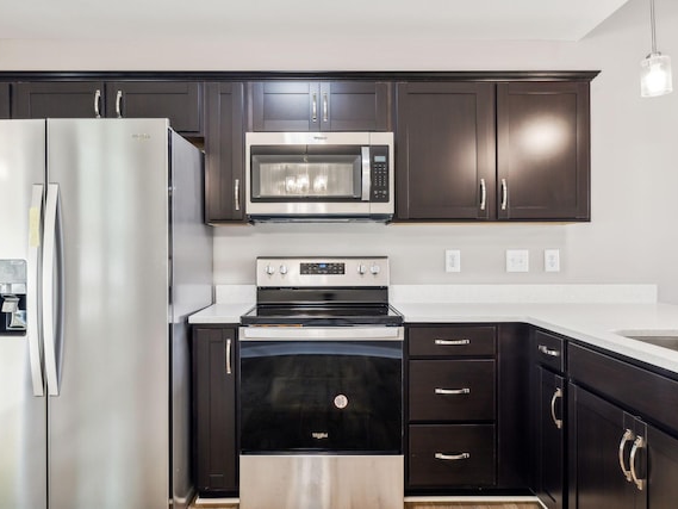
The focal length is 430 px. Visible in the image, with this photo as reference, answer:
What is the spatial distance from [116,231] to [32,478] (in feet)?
3.51

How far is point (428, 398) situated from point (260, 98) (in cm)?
173

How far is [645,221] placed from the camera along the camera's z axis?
255 cm

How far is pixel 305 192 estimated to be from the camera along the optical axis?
7.19 feet

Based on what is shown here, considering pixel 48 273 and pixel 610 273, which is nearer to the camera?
pixel 48 273

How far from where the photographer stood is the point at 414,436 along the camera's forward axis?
201cm

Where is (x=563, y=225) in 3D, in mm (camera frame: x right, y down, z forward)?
(1327, -170, 2573)

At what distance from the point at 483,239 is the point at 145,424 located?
202cm

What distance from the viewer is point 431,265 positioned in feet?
8.46

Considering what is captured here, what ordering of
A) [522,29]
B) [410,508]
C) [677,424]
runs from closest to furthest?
[677,424] → [410,508] → [522,29]

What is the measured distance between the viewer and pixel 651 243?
2.56 m

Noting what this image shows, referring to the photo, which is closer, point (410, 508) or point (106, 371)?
point (106, 371)

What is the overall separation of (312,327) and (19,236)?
1.26 meters

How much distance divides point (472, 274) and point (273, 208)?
126 centimetres

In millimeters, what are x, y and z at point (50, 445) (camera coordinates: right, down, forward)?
(-1186, 783, 1722)

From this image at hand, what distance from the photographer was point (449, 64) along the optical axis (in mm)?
2570

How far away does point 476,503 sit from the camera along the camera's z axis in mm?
2070

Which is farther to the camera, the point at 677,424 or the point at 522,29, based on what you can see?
the point at 522,29

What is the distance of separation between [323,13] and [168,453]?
7.39ft

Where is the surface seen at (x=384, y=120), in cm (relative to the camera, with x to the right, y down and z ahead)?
(24, -71, 227)

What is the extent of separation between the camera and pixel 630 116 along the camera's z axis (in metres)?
2.54

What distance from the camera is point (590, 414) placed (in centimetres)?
155

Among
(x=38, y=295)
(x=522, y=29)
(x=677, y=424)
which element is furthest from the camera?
(x=522, y=29)
